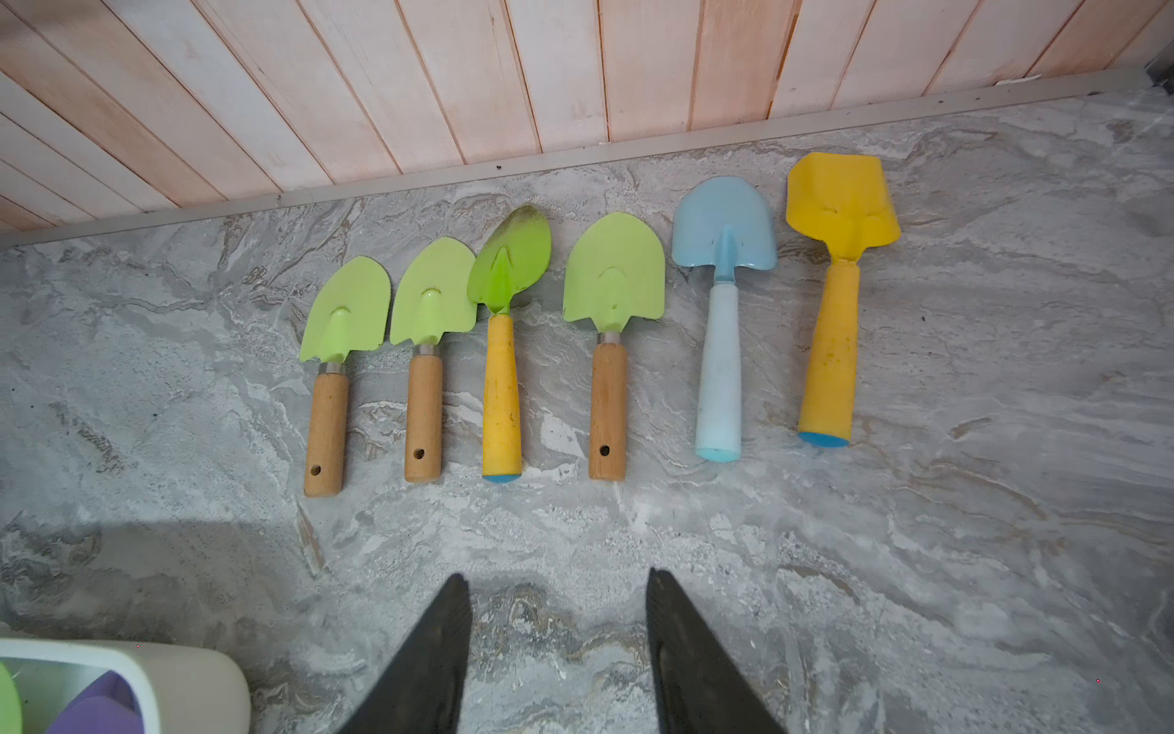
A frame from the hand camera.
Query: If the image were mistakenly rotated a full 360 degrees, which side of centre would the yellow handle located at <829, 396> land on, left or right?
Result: Right.
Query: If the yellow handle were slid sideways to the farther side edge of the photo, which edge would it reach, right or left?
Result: Left.
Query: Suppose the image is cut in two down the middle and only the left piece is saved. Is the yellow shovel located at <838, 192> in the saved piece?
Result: No.
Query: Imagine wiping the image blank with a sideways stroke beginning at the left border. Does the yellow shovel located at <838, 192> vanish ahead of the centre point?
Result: No.
